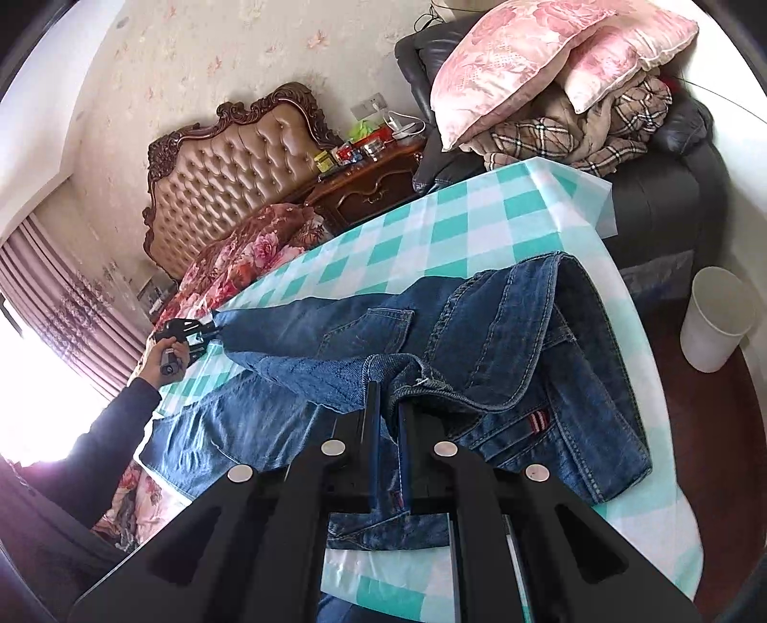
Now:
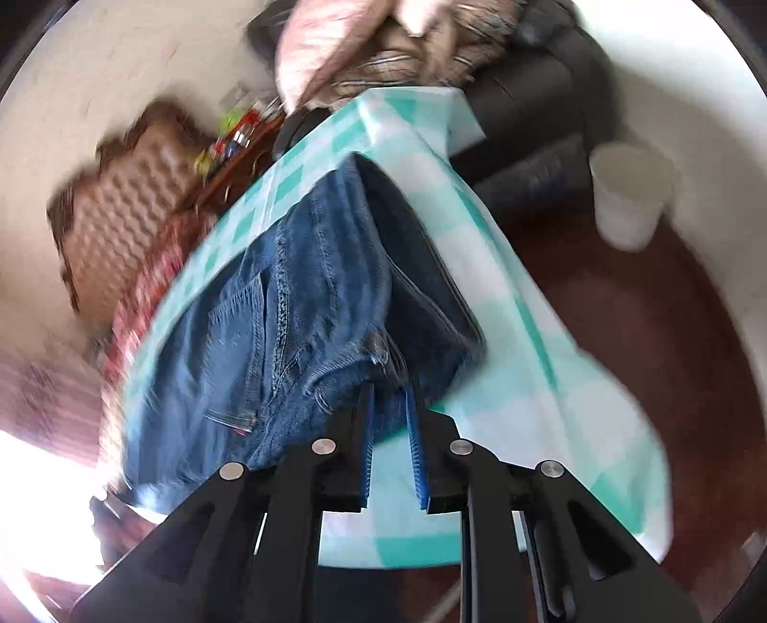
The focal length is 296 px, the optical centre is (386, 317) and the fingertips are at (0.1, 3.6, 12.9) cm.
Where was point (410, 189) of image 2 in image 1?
[603, 296]
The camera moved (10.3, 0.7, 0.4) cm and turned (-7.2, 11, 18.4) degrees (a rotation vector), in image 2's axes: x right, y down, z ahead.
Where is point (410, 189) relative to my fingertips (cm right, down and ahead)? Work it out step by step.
Match in image 1: (603, 296)
Lens distortion: too large to triangulate
Depth by eye: about 21.4 cm
Right of the camera: about 1.9 cm
Down from the camera: about -10.0 cm
Offset = (right, down, depth) - fingertips = (1.9, -10.0, 21.4) - (0.1, 3.6, 12.9) = (1.8, -13.6, 8.5) cm
Between the fingers? no
